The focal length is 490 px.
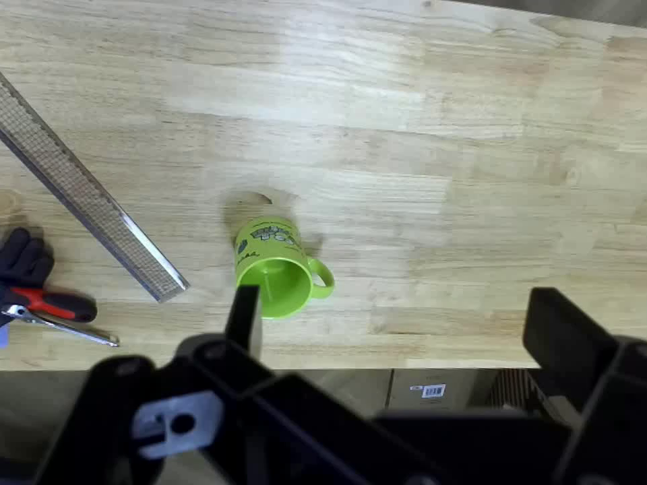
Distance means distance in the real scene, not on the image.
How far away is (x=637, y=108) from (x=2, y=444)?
196.9 centimetres

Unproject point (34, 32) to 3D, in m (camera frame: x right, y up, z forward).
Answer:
(-0.272, 0.197, 0.454)

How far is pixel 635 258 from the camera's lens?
0.739m

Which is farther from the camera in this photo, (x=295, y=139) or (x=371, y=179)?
(x=371, y=179)

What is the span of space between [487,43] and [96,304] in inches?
21.87

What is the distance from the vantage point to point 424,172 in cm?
60.5

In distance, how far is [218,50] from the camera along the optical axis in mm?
492

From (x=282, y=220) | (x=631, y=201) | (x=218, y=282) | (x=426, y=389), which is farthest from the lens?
(x=426, y=389)

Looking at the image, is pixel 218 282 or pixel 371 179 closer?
pixel 371 179

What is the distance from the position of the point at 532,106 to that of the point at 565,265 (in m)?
0.258

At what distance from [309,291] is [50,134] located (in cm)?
32.0

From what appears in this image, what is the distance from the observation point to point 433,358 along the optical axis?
0.780 m

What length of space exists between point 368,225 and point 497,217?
0.570 feet

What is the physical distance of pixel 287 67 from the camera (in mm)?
513

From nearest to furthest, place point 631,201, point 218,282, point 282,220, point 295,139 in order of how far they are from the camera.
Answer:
point 295,139, point 282,220, point 218,282, point 631,201

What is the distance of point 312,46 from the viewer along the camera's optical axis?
1.662 ft

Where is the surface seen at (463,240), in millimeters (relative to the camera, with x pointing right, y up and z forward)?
(186, 2, 670)

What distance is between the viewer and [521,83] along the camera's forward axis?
0.568 m

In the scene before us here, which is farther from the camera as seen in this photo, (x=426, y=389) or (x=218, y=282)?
(x=426, y=389)

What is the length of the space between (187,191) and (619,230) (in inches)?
23.10

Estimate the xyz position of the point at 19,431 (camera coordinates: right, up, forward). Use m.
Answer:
(-1.018, -0.633, 1.612)

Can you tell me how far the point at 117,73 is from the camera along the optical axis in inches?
19.12

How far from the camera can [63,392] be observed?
1.564m
